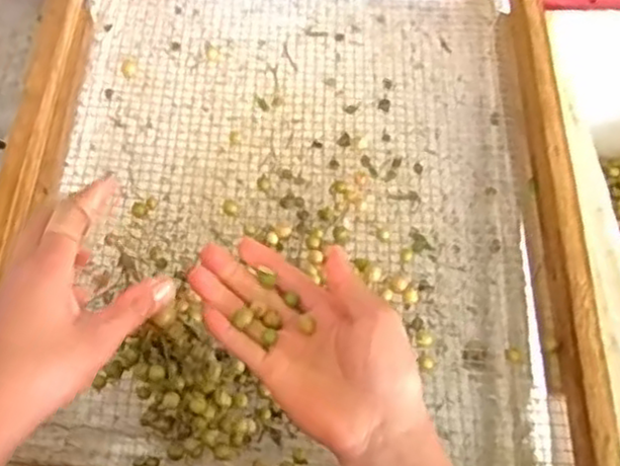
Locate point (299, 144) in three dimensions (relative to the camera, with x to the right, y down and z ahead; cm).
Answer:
(-1.3, -8.7, 72.0)

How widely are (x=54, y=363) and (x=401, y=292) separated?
0.30m

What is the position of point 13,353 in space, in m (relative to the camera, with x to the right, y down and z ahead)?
(-0.155, 0.063, 0.357)

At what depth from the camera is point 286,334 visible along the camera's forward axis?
43.9 centimetres

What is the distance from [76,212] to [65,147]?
0.27 meters

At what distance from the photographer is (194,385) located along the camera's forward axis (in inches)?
19.63

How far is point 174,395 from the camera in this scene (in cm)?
47.8

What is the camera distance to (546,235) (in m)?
0.61

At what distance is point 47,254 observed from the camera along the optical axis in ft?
1.25

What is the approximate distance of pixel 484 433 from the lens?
0.56m

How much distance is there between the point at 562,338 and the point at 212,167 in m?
0.34

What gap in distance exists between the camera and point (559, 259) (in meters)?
0.59

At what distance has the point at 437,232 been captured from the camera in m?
0.67

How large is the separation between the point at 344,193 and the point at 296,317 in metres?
0.21

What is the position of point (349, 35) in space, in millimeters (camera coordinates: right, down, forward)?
(40, -214, 803)

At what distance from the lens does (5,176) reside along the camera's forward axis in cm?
56.9

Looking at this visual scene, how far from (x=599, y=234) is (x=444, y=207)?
0.513 feet
